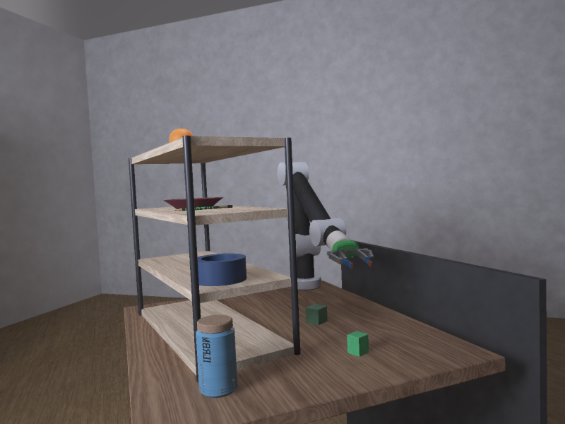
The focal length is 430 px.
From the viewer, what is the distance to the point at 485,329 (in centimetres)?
99.6

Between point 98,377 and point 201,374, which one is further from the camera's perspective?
point 98,377

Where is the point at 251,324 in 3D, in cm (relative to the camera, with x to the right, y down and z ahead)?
(-7.7, 27.9, 106.8)

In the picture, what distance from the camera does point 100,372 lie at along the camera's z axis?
2.416 metres

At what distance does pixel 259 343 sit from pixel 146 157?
52.5 cm

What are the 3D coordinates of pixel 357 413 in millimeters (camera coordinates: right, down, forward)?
(278, 743, 1583)

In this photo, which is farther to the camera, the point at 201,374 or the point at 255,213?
the point at 255,213

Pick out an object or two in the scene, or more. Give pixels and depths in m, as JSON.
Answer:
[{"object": "cube", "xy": [316, 314], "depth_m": 1.088}, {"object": "plate", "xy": [197, 202], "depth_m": 1.074}, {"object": "block", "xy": [357, 343], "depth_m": 0.879}, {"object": "jar", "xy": [216, 355], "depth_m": 0.724}]

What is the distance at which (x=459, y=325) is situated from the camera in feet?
3.520

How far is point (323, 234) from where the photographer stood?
4.355 feet

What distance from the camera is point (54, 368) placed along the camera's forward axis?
98.21 inches

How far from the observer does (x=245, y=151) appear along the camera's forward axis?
965 millimetres

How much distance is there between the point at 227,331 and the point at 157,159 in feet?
1.746

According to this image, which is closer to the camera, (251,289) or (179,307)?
(251,289)

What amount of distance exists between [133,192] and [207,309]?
39.6 centimetres

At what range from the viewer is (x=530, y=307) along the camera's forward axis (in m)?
0.882

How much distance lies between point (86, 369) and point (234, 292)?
2071mm

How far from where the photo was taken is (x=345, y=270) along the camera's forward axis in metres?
1.604
